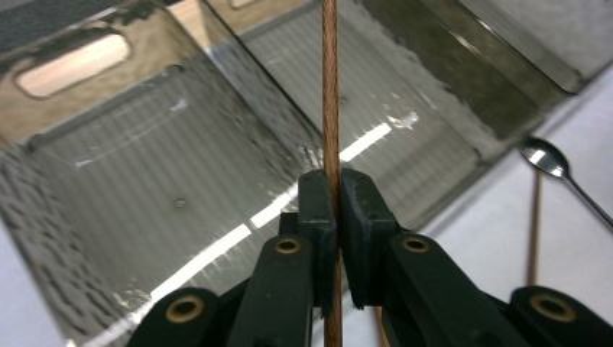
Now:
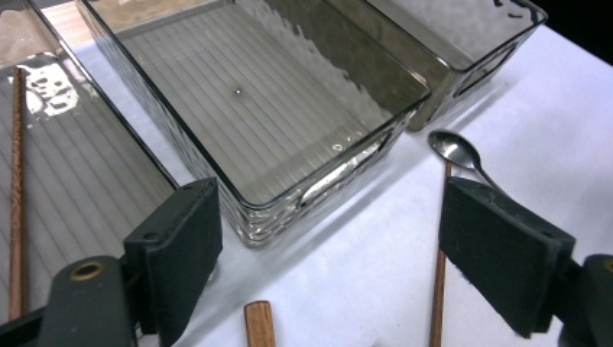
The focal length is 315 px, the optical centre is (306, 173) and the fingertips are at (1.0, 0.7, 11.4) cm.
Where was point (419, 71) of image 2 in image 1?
[527, 89]
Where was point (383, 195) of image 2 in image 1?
[479, 202]
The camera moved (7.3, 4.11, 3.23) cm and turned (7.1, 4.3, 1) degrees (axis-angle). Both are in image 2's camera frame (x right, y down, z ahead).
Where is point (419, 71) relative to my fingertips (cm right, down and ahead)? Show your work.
Same point in image 1: (527, 89)
Lens distortion: small
With the camera's turn undone = (527, 89) rotated by (-7.1, -4.3, -1) degrees = (488, 129)
Disparity in x = 488 - 419 = 69 px
Pixels from centre = 488 - 306 = 182 px
Depth = (focal length × move right - pixels from centre × move ahead) / disparity = (315 × 7.3 - 182 × 3.23) / 69 = (2299.5 - 587.86) / 69 = 1711.64 / 69 = 24.8 cm
Right of the camera = (x - centre x) × depth / focal length = (419 - 306) × 24.8 / 315 = 8.9 cm
Down from the camera = (y - centre y) × depth / focal length = (71 - 173) × 24.8 / 315 = -8.0 cm
Offset = (right, down, depth) - fingertips = (8.9, -8.0, 24.8) - (1.0, 0.7, 11.4) = (7.9, -8.7, 13.4) cm
Between the fingers? no
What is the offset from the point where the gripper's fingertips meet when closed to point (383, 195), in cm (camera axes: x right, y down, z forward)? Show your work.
Same point in image 1: (479, 202)
Lens distortion: small
With the camera's turn undone = (479, 202) rotated by (-7.1, -4.3, -1) degrees = (453, 237)
Disparity in x = 453 - 383 = 70 px
Pixels from centre = 453 - 306 = 147 px
Depth = (focal length × move right - pixels from centre × move ahead) / disparity = (315 × 7.3 - 147 × 3.23) / 70 = (2299.5 - 474.81) / 70 = 1824.69 / 70 = 26.1 cm
Right of the camera = (x - centre x) × depth / focal length = (383 - 306) × 26.1 / 315 = 6.4 cm
Down from the camera = (y - centre y) × depth / focal length = (195 - 173) × 26.1 / 315 = 1.8 cm
Offset = (right, down, depth) - fingertips = (6.4, 1.8, 26.1) - (1.0, 0.7, 11.4) = (5.4, 1.1, 14.7) cm
Between the fingers? no
